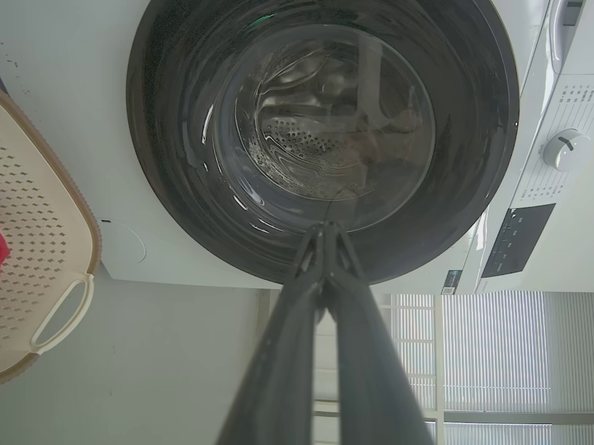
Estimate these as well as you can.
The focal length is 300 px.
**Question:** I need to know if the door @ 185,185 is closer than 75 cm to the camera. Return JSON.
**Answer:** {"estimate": true}

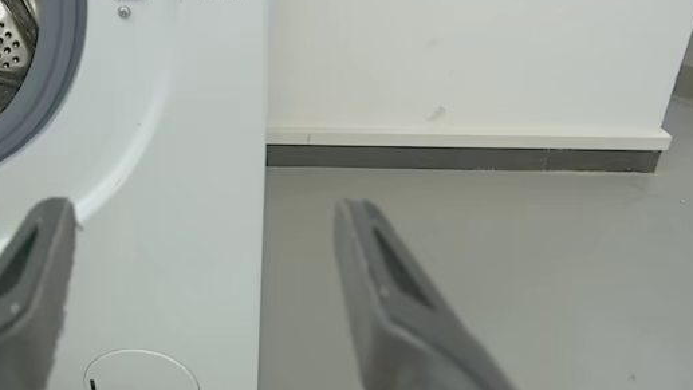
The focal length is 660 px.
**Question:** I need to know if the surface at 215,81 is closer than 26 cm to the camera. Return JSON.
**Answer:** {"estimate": false}

